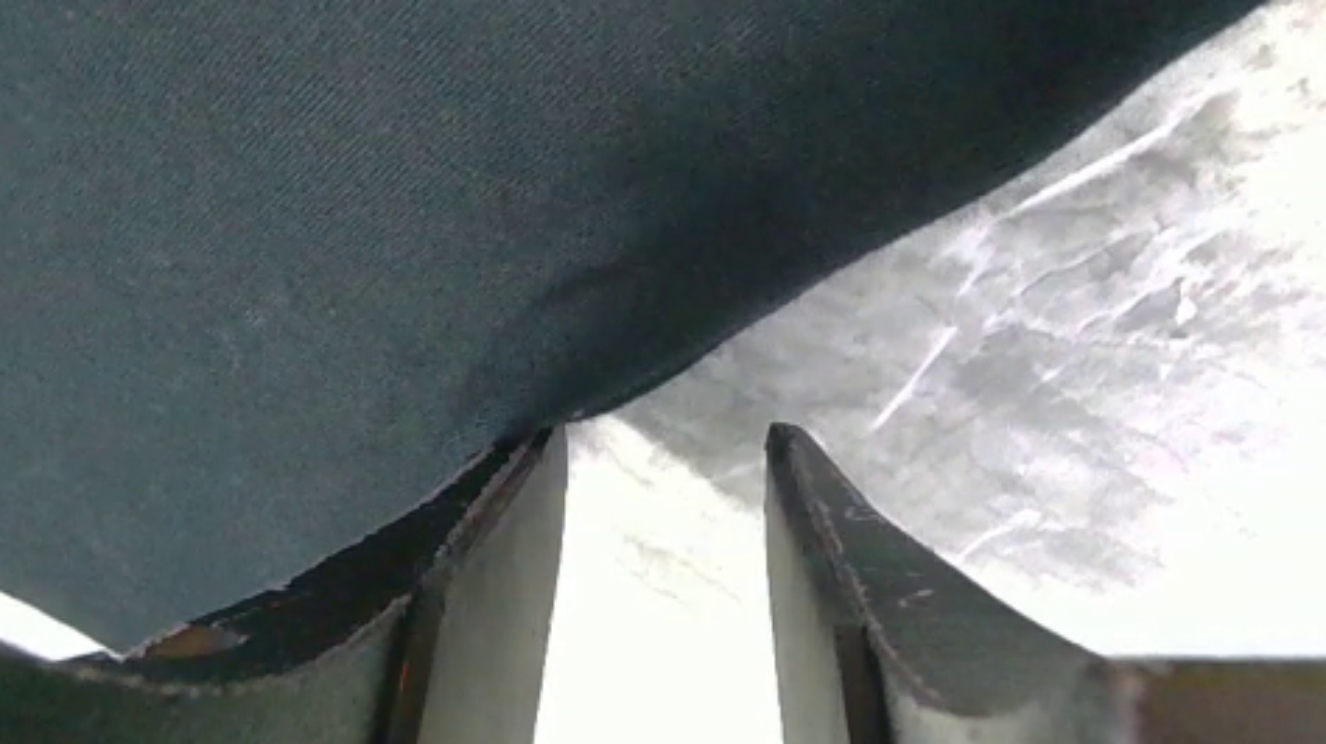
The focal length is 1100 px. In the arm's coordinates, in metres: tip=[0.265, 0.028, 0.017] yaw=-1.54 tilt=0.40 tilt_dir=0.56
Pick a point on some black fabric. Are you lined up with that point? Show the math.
Black fabric: at (365, 43)
Where the gripper would land: (681, 401)
Gap right in the image ≈ -0.032 m
Gap up in the image ≈ 0.055 m
Image right, in the arm's axes = (cos(yaw), sin(yaw)) = (cos(-1.54), sin(-1.54)) = (0.031, -1.000)
Image up, in the arm's axes = (-sin(yaw), cos(yaw)) = (1.000, 0.031)
Move = gap right * image right + gap up * image up = -0.032 * (0.031, -1.000) + 0.055 * (1.000, 0.031) = (0.054, 0.034) m
Goal = tip + move = (0.265, 0.028) + (0.054, 0.034) = (0.319, 0.062) m
Length of the move = sqrt(0.054^2 + 0.034^2) = 0.064 m
Lined up (within 0.02 m)? 0.064 >= 0.02, so no
